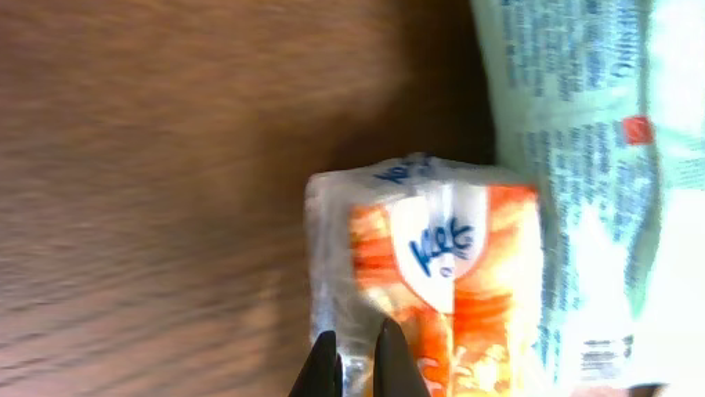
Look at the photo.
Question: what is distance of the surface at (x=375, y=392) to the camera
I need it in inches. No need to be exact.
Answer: 3

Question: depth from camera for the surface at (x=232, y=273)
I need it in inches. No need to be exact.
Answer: 4

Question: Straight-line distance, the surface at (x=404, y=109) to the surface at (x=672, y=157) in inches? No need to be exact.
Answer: 2

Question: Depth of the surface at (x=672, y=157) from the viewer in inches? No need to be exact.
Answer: 3

